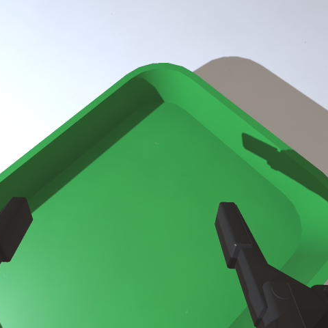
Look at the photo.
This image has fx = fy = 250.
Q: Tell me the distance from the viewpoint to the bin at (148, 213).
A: About 21 centimeters.
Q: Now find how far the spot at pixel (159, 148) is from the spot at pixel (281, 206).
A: About 11 centimeters.
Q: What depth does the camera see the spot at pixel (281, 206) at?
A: About 21 centimeters.
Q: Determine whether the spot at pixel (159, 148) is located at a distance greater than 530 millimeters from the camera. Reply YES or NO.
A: NO.
